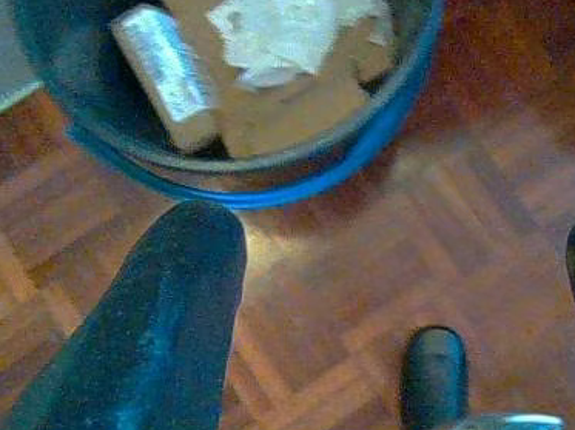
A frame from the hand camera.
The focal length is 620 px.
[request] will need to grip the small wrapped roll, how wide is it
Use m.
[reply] 0.052
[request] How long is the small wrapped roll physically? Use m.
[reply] 0.129
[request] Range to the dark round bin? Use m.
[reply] 0.413
